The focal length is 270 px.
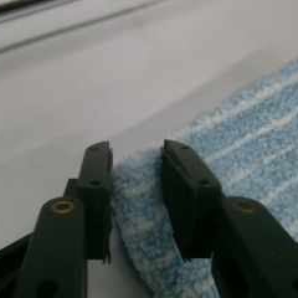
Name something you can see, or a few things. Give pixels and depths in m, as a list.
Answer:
- cloth (273,143): 0.149 m

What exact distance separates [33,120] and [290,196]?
0.129 m

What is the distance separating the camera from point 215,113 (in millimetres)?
137

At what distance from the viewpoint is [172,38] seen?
18.0 centimetres

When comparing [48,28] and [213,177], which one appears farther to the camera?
[48,28]

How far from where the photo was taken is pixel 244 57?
19.1 centimetres

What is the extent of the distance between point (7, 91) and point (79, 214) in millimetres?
96

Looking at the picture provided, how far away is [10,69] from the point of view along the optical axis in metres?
0.135

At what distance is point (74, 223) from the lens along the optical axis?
0.203 feet

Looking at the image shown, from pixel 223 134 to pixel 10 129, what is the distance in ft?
0.335

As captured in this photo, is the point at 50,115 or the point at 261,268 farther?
the point at 50,115

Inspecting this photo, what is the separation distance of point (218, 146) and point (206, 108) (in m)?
0.038

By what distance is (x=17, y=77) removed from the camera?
13.4cm

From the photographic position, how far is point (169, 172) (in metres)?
0.095

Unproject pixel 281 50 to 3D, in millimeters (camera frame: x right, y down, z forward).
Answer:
(92, -70, 206)

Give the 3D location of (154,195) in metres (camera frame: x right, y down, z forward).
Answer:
(0.002, 0.017, 0.100)

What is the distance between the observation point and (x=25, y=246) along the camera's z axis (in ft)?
0.204

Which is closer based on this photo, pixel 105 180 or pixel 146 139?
pixel 105 180
